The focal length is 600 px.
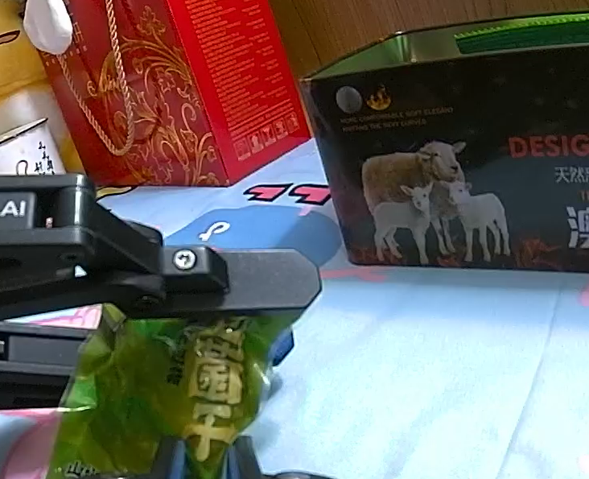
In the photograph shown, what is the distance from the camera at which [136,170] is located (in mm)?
487

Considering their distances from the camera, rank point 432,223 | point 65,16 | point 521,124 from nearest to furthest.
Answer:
point 521,124 < point 432,223 < point 65,16

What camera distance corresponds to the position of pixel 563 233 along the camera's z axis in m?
0.204

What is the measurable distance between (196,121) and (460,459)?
319mm

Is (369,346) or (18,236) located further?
(369,346)

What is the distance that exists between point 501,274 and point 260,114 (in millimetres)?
264

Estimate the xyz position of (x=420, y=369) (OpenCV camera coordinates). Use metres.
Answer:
(0.041, 0.040, 0.185)

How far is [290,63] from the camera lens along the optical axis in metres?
0.503

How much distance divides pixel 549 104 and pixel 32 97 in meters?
0.467

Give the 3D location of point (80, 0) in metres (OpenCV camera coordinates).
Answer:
(-0.157, -0.190, 0.419)

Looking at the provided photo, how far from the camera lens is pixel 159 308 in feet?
0.473

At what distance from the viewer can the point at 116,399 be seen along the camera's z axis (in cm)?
13.8

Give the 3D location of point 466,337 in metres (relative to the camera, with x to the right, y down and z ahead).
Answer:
(0.058, 0.031, 0.192)

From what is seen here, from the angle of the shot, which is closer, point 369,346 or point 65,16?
point 369,346

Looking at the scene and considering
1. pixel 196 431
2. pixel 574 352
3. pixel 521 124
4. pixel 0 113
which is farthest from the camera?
pixel 0 113

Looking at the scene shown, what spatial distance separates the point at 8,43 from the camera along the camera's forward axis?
485 millimetres

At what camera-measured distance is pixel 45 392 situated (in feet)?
0.595

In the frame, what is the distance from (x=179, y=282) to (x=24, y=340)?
0.073m

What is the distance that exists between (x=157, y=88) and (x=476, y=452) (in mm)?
353

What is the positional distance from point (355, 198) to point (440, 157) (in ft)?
0.141

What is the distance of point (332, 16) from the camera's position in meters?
0.455

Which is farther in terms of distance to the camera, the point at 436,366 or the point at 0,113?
the point at 0,113

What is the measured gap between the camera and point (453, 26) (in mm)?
304
